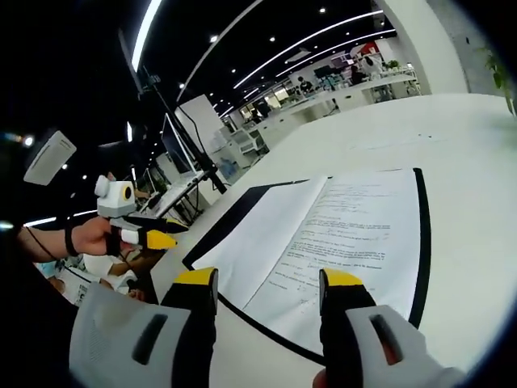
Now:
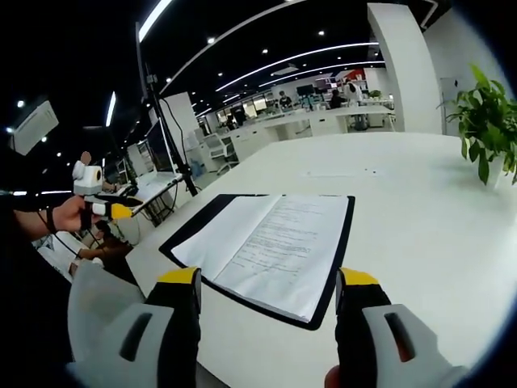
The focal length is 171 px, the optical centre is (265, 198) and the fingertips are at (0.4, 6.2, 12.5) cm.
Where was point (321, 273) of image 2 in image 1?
[408, 289]
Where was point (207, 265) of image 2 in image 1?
[235, 284]
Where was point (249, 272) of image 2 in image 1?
[294, 299]
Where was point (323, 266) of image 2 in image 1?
[408, 278]
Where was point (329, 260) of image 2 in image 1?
[414, 266]
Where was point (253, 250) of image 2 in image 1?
[298, 262]
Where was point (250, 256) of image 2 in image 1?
[295, 272]
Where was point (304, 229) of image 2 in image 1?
[368, 221]
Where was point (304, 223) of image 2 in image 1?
[367, 213]
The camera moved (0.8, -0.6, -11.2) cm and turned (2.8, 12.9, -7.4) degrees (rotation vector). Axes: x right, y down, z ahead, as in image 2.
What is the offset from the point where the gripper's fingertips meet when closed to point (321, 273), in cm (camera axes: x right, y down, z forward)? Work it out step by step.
In image 1: (408, 289)
Lens distortion: too large to triangulate
Depth ≈ 23.2 cm
Right of the camera ≈ 8.6 cm
Down from the camera ≈ 11.5 cm
From the fingertips = (right, down, depth) − fingertips = (8.6, 11.5, 23.2) − (0.4, 6.2, 12.5) = (8.2, 5.3, 10.7) cm
Would the fingertips close on that exact spot? no
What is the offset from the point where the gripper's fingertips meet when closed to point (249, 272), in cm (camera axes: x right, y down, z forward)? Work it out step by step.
In image 1: (294, 299)
Lens distortion: too large to triangulate
Depth ≈ 27.6 cm
Right of the camera ≈ -2.7 cm
Down from the camera ≈ 13.0 cm
From the fingertips = (right, down, depth) − fingertips = (-2.7, 13.0, 27.6) − (0.4, 6.2, 12.5) = (-3.1, 6.8, 15.1) cm
Would the fingertips close on that exact spot? no
